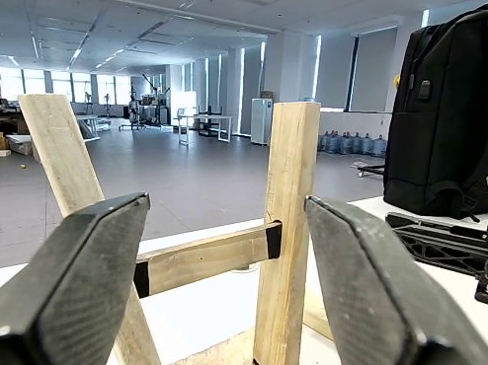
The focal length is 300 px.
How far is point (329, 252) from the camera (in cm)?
8.0
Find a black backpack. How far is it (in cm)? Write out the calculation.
Pixel: (444, 150)
Opposite edges: (454, 217), (474, 10)
Size in pixels = sqrt((474 - 454)^2 + (217 - 10)^2) = 208 px
Physical size ≈ 41.1 cm
Depth = focal length * physical size / size in pixels = 300 * 41.1 / 208 = 59.3 cm
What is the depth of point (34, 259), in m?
0.061
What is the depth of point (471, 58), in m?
0.576
